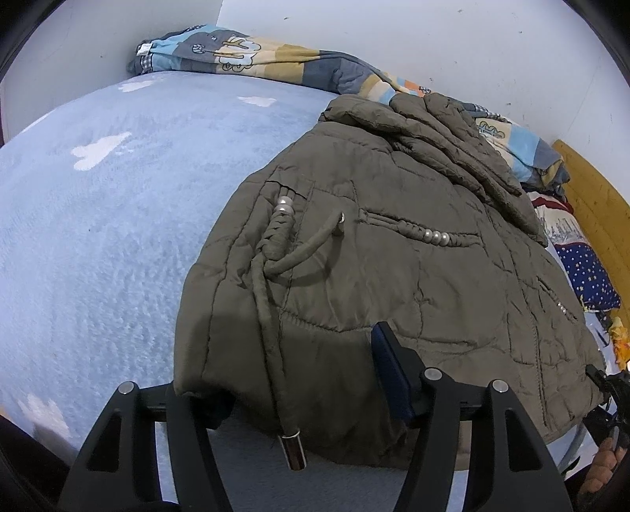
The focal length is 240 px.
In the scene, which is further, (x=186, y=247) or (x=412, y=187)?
(x=412, y=187)

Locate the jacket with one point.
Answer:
(394, 252)

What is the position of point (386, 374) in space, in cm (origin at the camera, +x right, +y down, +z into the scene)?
(2.9, 4.5, 8.6)

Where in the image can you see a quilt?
(244, 55)

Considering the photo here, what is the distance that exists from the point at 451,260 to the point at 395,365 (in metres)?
0.122

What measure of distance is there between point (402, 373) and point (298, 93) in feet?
1.985

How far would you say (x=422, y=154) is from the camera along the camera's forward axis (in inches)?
9.88

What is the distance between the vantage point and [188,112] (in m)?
0.273

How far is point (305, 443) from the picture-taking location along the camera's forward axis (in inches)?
3.18

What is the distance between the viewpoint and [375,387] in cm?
9.4

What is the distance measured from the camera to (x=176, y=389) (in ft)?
0.204

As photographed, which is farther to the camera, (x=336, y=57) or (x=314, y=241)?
(x=336, y=57)

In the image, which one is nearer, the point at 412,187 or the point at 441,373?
the point at 441,373

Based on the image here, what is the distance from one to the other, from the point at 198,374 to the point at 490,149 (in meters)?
0.504

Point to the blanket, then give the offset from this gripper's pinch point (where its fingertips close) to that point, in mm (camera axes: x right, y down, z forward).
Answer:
(118,221), offset (-138, -64, -2)

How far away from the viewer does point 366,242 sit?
0.144 m

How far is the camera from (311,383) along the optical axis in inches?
3.43

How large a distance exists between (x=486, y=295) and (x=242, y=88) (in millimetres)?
570

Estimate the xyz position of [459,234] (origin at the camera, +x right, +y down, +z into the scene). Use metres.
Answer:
(0.131, -0.026, 0.187)

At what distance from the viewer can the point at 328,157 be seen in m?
0.183
